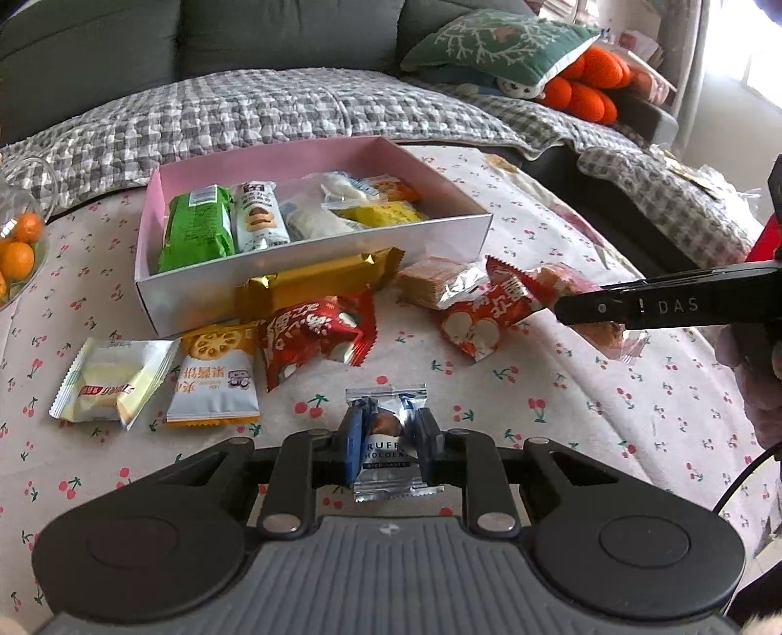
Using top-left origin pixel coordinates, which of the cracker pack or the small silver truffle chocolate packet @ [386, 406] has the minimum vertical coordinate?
the cracker pack
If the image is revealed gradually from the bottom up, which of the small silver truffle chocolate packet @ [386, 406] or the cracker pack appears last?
the cracker pack
